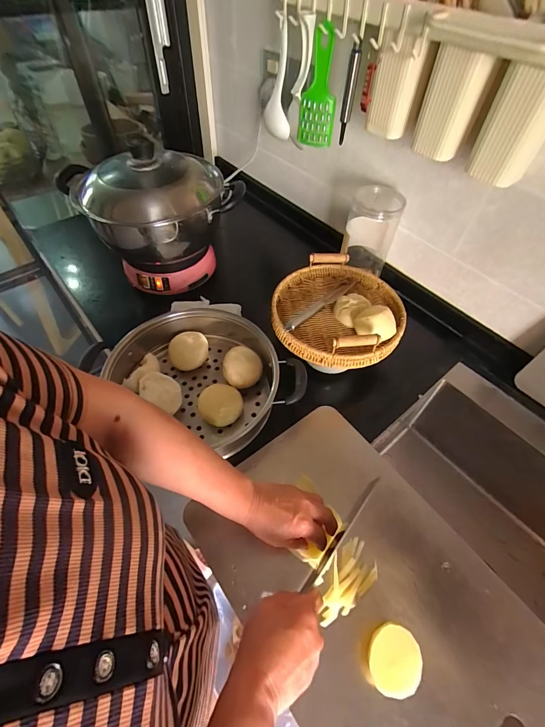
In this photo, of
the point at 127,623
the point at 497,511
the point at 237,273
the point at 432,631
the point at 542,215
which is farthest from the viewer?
the point at 237,273

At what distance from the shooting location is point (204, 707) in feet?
0.99

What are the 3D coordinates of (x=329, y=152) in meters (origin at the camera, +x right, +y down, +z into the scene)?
(0.127, -0.468, 0.734)

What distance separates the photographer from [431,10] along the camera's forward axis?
1.358 ft

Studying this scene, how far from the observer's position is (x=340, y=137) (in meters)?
0.60

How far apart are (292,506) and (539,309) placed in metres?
0.53

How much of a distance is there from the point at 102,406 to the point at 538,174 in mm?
643

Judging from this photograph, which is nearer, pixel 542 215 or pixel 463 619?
pixel 463 619

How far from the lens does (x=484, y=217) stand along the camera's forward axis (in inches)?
22.01

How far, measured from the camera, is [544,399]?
23.09 inches

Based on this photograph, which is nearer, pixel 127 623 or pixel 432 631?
pixel 127 623

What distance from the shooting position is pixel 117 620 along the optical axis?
0.19 metres

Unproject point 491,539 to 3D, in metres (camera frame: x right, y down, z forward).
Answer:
(0.427, 0.344, 0.647)

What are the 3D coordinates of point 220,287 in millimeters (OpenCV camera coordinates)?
(-165, -244, 1058)

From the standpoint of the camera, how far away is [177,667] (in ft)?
0.86

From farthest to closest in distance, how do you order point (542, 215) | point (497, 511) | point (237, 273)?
point (237, 273), point (497, 511), point (542, 215)

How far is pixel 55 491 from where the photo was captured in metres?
0.19

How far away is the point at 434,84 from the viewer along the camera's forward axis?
46.1 centimetres

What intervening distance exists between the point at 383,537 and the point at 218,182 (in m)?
0.66

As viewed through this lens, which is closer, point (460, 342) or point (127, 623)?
point (127, 623)

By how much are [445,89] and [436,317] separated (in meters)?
0.40

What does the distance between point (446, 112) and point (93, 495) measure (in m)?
0.64

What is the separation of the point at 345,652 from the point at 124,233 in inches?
27.26
